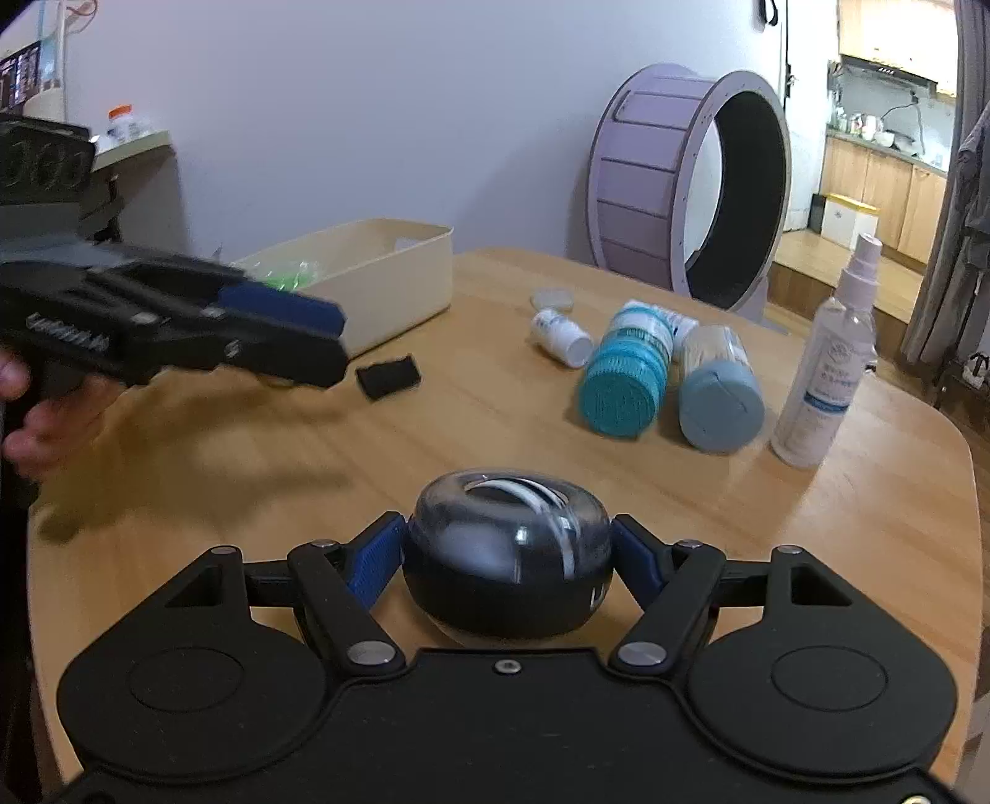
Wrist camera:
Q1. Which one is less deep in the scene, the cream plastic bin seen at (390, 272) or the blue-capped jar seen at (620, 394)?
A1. the blue-capped jar

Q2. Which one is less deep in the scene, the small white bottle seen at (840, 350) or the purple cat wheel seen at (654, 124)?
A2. the small white bottle

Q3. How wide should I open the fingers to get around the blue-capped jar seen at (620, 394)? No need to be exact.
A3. ~4 centimetres

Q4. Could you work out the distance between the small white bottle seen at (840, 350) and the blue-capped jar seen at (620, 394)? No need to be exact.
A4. ~12 centimetres

